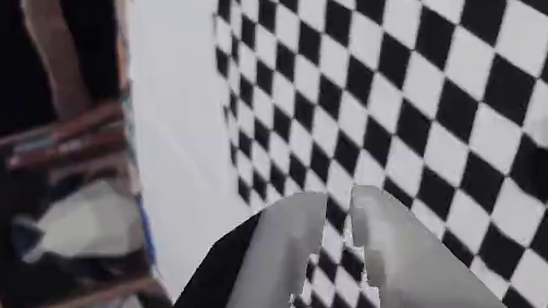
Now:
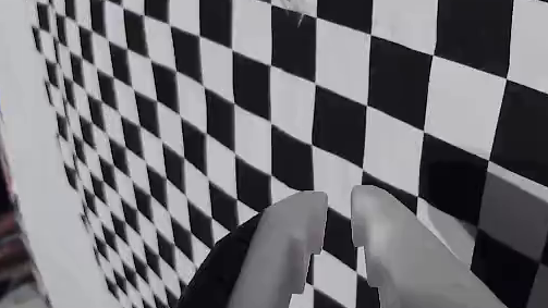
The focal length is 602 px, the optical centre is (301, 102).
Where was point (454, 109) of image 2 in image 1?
out of view
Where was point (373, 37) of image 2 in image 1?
out of view
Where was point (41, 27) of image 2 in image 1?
out of view
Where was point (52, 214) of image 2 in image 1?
[180, 103]
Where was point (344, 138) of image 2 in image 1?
out of view
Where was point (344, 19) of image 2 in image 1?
out of view
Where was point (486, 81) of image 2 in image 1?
out of view
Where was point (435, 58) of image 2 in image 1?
out of view
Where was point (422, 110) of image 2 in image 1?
out of view
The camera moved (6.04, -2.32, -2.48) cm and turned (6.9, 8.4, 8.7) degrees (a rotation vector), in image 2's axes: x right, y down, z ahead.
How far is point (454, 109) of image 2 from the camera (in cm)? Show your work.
Same point in image 1: out of view, so can't triangulate
Depth ≈ 14.1 cm
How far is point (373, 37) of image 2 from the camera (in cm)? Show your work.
Same point in image 1: out of view, so can't triangulate
Depth ≈ 15.5 cm
